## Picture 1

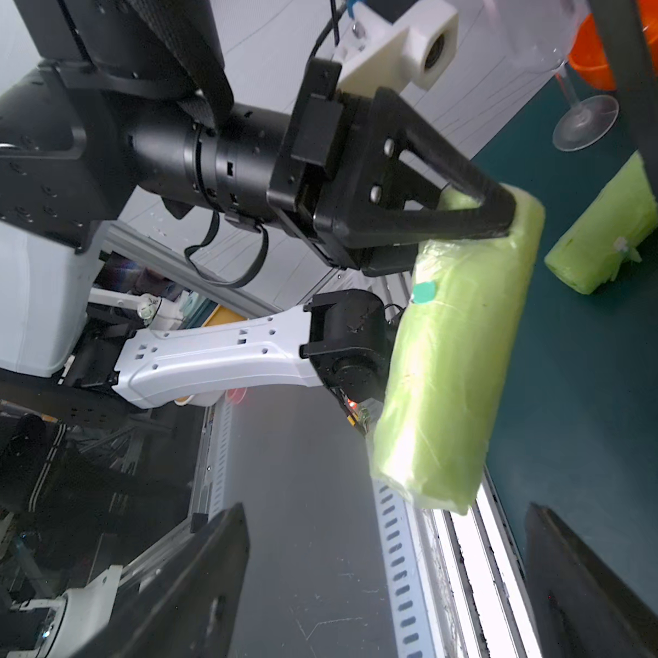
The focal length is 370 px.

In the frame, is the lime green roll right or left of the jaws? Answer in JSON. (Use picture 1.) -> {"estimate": "right"}
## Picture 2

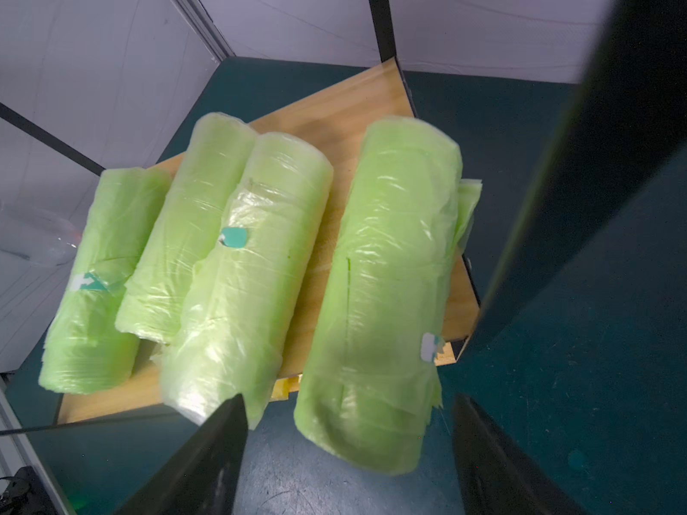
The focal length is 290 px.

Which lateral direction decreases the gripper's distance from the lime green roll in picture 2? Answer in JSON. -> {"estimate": "left"}
